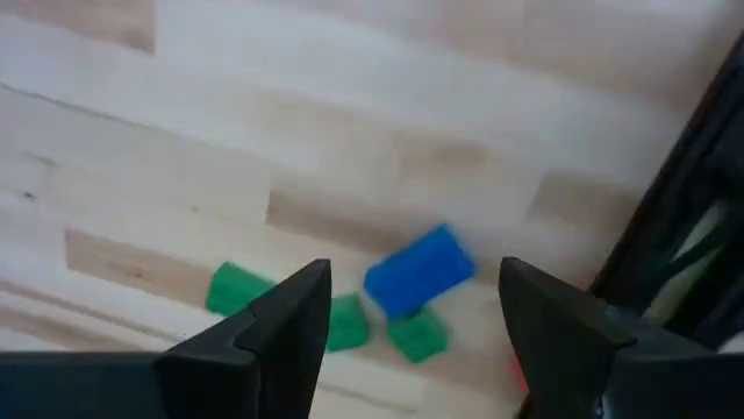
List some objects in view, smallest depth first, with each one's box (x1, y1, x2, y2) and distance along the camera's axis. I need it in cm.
- blue block: [364, 225, 475, 319], 23.0 cm
- green block: [387, 308, 448, 363], 25.2 cm
- green block: [326, 293, 370, 353], 25.9 cm
- green block: [205, 262, 274, 317], 26.1 cm

